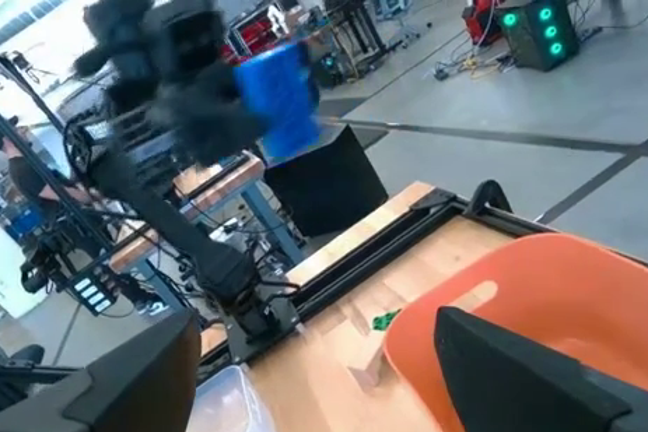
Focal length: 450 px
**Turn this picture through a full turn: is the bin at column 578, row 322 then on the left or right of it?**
right

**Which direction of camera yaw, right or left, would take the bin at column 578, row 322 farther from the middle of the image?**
left

